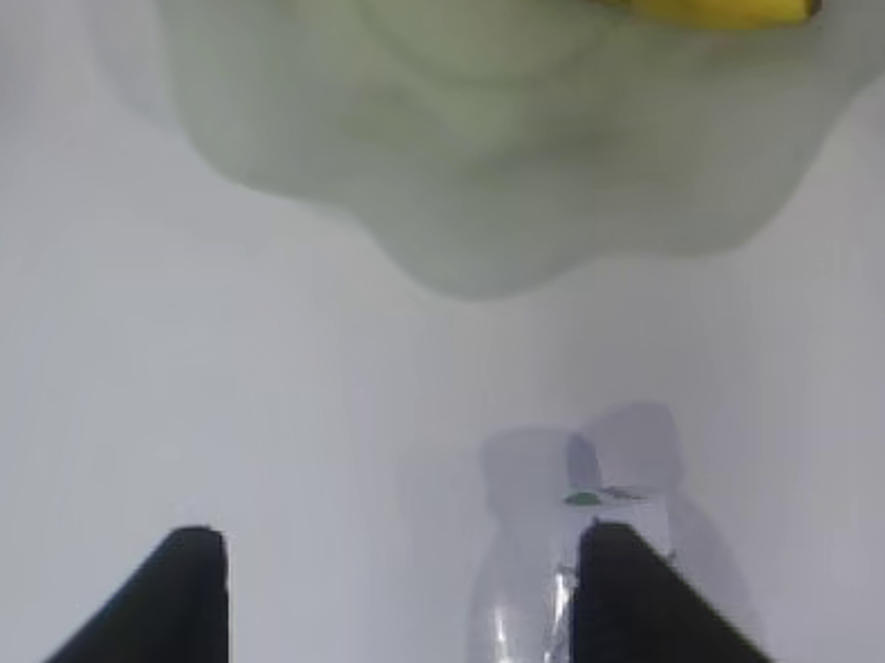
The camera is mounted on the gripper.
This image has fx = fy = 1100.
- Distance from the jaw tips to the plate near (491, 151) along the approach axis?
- 23.3 centimetres
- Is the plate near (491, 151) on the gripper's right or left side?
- right
